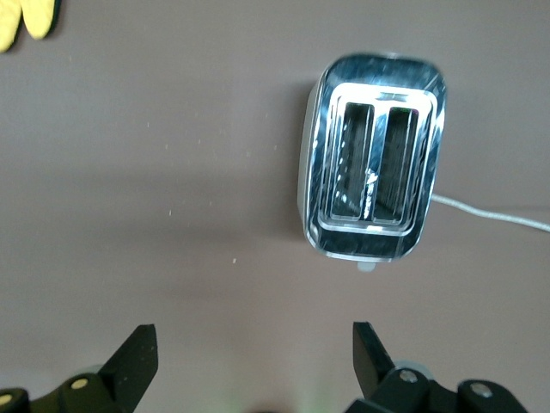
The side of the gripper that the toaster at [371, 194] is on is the right.
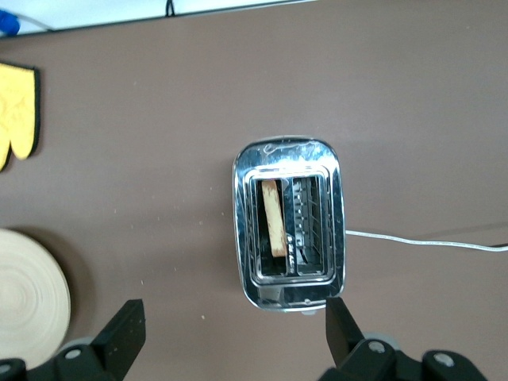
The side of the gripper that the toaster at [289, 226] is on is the right.
